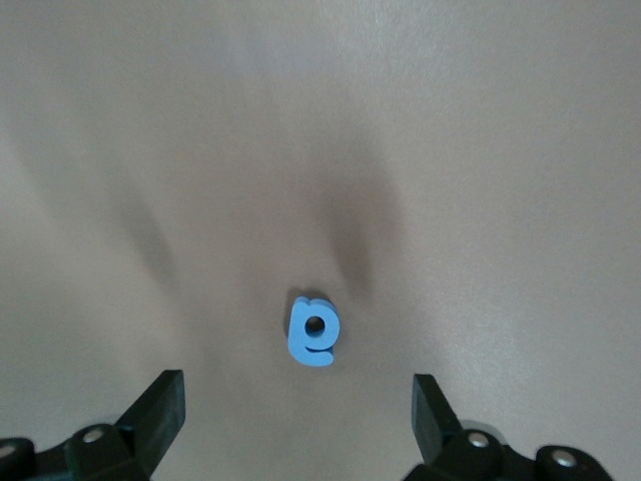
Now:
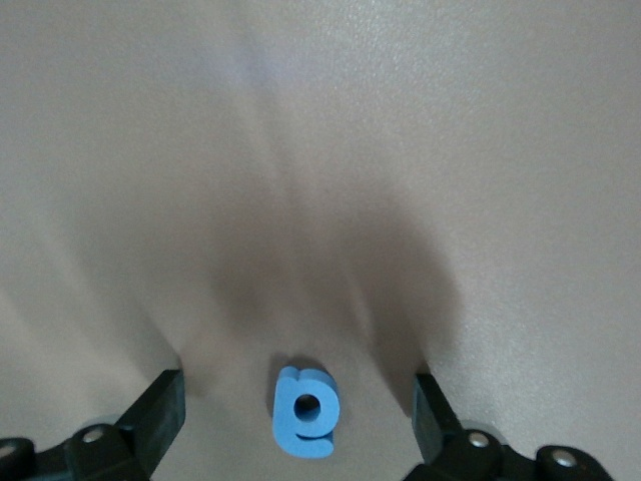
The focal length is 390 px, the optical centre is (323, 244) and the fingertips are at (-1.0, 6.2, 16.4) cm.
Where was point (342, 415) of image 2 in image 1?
[341, 334]
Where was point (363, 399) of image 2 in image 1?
[357, 323]
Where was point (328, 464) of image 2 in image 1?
[328, 373]
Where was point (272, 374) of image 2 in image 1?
[289, 302]
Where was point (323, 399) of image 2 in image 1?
[328, 321]
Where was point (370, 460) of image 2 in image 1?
[361, 373]
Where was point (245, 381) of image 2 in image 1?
[267, 308]
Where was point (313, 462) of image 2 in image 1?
[318, 369]
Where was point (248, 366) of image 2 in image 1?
[269, 297]
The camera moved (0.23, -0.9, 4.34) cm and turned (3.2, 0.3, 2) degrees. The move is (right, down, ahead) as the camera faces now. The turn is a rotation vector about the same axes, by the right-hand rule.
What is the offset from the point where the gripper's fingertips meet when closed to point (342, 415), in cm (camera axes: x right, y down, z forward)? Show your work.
In image 1: (341, 334)
Lens distortion: small
With the camera's turn undone = (341, 334) rotated by (-3.2, -0.3, -2) degrees = (343, 357)
Shift in y = 357 − 415 = -58 px
Pixels from centre = 357 − 244 = 113 px
Depth = (focal length × move down − pixels from centre × move ahead) / shift = (390 × (-0.9) − 113 × 4.34) / (-58) = (-351 − 490.42) / (-58) = -841.42 / (-58) = 14.5 cm
Right of the camera = (x − centre x) × depth / focal length = (342 − 323) × 14.5 / 390 = 0.7 cm
Down from the camera = (y − centre y) × depth / focal length = (415 − 244) × 14.5 / 390 = 6.4 cm
From the fingertips = (right, down, depth) − fingertips = (0.7, 6.4, 14.5) − (-1.0, 6.2, 16.4) = (1.7, 0.2, -1.9) cm
Between the fingers? yes
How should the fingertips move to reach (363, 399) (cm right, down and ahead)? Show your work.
In image 1: (357, 323)
Lens distortion: small
With the camera's turn undone = (357, 323) rotated by (-3.2, -0.3, -2) degrees = (359, 345)
Shift in y = 345 − 399 = -54 px
Pixels from centre = 345 − 244 = 101 px
Depth = (focal length × move down − pixels from centre × move ahead) / shift = (390 × (-0.9) − 101 × 4.34) / (-54) = (-351 − 438.34) / (-54) = -789.34 / (-54) = 14.6 cm
Right of the camera = (x − centre x) × depth / focal length = (363 − 323) × 14.6 / 390 = 1.5 cm
Down from the camera = (y − centre y) × depth / focal length = (399 − 244) × 14.6 / 390 = 5.8 cm
From the fingertips = (right, down, depth) − fingertips = (1.5, 5.8, 14.6) − (-1.0, 6.2, 16.4) = (2.5, -0.4, -1.8) cm
Between the fingers? maybe
